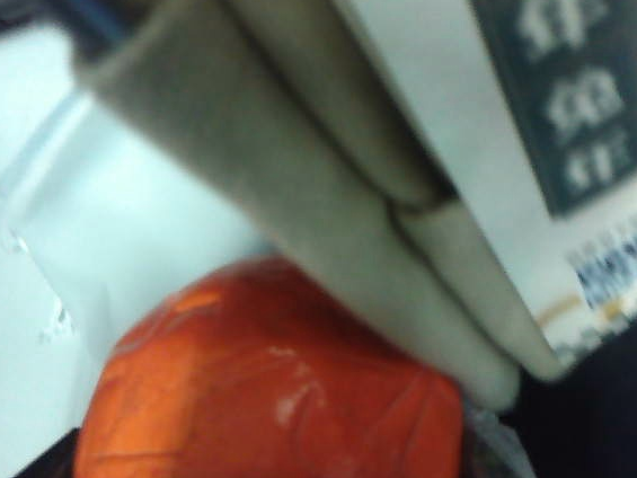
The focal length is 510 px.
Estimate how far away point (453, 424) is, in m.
0.086
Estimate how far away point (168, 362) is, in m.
0.079
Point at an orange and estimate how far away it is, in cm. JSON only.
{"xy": [271, 407], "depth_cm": 7.4}
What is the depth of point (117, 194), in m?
0.170
